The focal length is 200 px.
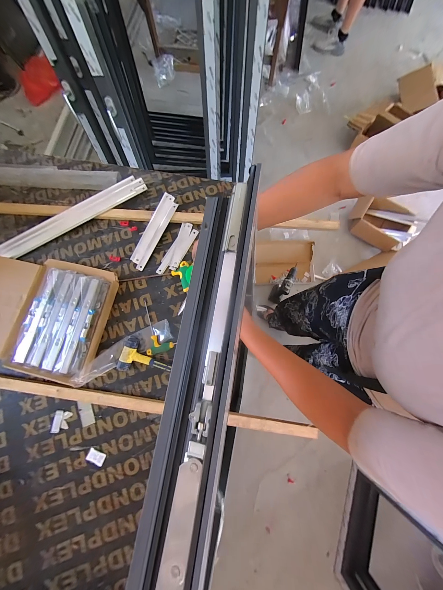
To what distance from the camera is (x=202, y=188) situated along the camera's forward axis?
0.616 meters

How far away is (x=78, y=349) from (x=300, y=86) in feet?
8.783

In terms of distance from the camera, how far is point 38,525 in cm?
44.3

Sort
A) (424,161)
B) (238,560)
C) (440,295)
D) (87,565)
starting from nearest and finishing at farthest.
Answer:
(440,295), (424,161), (87,565), (238,560)

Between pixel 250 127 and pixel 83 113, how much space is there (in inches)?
34.36

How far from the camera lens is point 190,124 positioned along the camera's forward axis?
1.713 m

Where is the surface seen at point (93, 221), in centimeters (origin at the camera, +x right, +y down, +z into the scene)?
(-38.1, -21.8, 58.7)

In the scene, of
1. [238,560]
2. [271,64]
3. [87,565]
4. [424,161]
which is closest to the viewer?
[424,161]

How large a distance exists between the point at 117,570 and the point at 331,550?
4.401 ft

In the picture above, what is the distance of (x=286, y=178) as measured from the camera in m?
0.358

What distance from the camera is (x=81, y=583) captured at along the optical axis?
0.423 metres

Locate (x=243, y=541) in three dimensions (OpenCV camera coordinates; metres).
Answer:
(0.130, 1.447, 1.161)

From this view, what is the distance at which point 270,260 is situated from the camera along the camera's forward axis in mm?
1443

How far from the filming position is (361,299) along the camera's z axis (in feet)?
1.312

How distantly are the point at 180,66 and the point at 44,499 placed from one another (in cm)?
304.2

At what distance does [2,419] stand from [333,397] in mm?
752

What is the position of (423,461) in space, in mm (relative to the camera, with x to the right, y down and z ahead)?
(182, 150, 178)

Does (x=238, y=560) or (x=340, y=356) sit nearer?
(x=340, y=356)

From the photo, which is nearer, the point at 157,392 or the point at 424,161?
the point at 424,161

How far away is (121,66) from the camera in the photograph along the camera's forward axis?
43.69 inches

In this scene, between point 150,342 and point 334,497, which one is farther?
point 334,497

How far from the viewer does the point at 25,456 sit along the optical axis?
1.548 feet

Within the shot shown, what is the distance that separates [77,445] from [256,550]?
1424 millimetres
